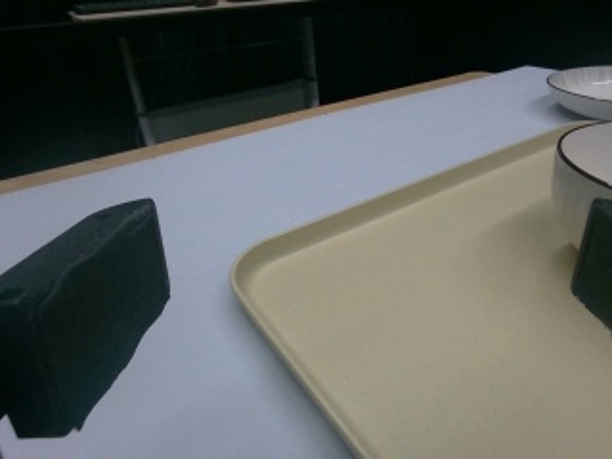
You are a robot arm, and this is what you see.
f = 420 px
Depth of the surface at [144, 75] from the viewer?
roughly 161.2cm
Depth of the surface at [173, 261] from the viewer?
roughly 26.2cm
Depth of the surface at [536, 215] from the viewer?
roughly 26.6cm
Depth of the surface at [333, 73] from the viewer?
roughly 182.5cm
Depth of the surface at [284, 159] from the viewer?
roughly 39.2cm
Depth of the surface at [477, 215] from the viewer?
roughly 27.3cm
What depth does the camera see the surface at [144, 153] at?
roughly 48.7cm
